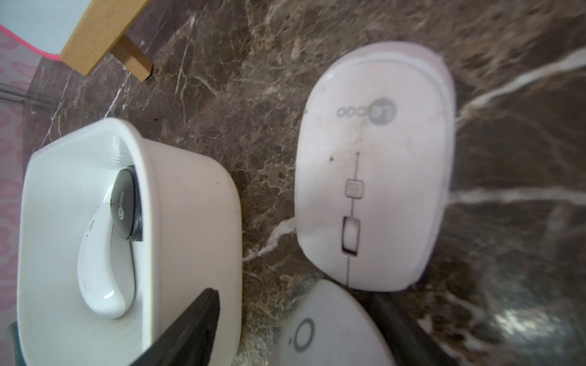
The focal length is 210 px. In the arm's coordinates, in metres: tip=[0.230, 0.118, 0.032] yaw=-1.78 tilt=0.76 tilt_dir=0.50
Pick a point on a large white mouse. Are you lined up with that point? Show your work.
Large white mouse: pixel (373, 164)
Spot straight below the gripper: (313, 284)
Error right in the image ~ 0.038 m
Error up in the image ~ 0.055 m
Image right, in the arm's axes = (cos(yaw), sin(yaw)) = (cos(-1.78), sin(-1.78)) = (-0.208, -0.978)
Image up, in the arm's axes = (-sin(yaw), cos(yaw)) = (0.978, -0.208)
Move = error right * image right + error up * image up = 0.038 * (-0.208, -0.978) + 0.055 * (0.978, -0.208) = (0.046, -0.049) m
Target = tip + move = (0.230, 0.118) + (0.046, -0.049) = (0.276, 0.069) m
Distance to move = sqrt(0.046**2 + (-0.049)**2) = 0.067 m
Lined up (within 0.02 m)? 0.067 >= 0.02, so no
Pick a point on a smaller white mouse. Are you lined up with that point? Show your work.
Smaller white mouse: pixel (104, 257)
Spot straight below the gripper: (313, 284)
Error right in the image ~ -0.197 m
Error up in the image ~ -0.006 m, after correcting for the viewing angle (in raw pixels, the point is above the landing spot)
Image right, in the arm's axes = (cos(yaw), sin(yaw)) = (cos(-1.78), sin(-1.78)) = (-0.208, -0.978)
Image up, in the arm's axes = (-sin(yaw), cos(yaw)) = (0.978, -0.208)
Move = error right * image right + error up * image up = -0.197 * (-0.208, -0.978) + (-0.006) * (0.978, -0.208) = (0.035, 0.194) m
Target = tip + move = (0.230, 0.118) + (0.035, 0.194) = (0.265, 0.312) m
Distance to move = sqrt(0.035**2 + 0.194**2) = 0.197 m
Lined up (within 0.02 m)? 0.197 >= 0.02, so no
